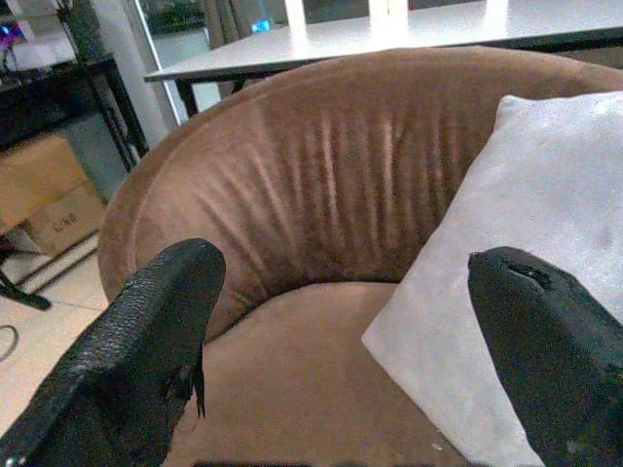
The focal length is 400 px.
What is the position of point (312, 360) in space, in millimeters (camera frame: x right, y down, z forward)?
(-7, 186, 583)

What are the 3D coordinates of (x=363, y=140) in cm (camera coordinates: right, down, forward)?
(7.6, -15.3, 65.8)

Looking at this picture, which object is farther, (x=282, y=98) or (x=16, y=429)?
(x=282, y=98)

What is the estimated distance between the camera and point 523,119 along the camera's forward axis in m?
0.466

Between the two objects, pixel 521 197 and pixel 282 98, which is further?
pixel 282 98

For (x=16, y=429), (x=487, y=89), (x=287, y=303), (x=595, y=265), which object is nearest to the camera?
(x=16, y=429)

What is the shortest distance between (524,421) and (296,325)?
0.593 metres

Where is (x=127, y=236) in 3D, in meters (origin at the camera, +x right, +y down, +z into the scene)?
(-0.279, 0.005, 0.580)

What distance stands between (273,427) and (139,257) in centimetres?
30.3

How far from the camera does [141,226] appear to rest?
585 millimetres

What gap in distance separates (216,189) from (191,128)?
117mm

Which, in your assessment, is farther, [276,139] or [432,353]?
[276,139]

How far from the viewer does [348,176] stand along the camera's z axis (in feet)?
2.198

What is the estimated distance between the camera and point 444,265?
0.446 metres

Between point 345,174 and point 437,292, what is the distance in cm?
29.5

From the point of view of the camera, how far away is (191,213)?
62.3 cm

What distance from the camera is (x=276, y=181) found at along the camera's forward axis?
681 mm

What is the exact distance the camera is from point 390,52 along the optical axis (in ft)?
2.238

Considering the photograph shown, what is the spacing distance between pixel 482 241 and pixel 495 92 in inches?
11.20

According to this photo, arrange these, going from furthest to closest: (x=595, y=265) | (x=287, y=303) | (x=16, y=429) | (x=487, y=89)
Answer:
(x=287, y=303)
(x=487, y=89)
(x=595, y=265)
(x=16, y=429)

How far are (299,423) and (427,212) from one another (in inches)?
14.64

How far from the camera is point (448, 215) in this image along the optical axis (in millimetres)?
483

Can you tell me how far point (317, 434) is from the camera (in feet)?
1.573
